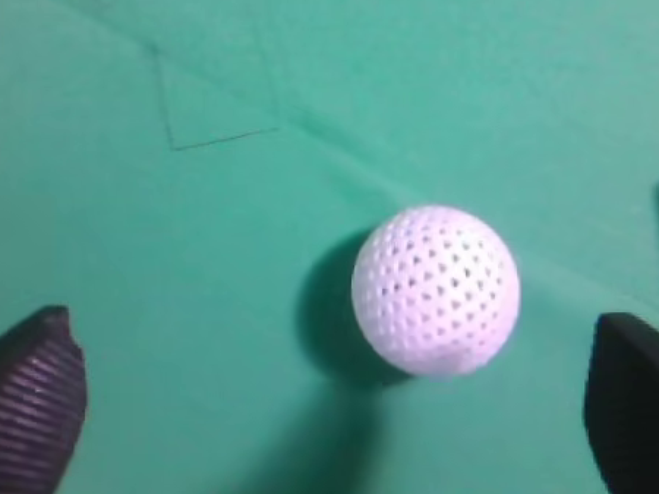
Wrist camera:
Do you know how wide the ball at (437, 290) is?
about 4.2 cm
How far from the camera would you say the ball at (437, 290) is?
about 16.6 cm
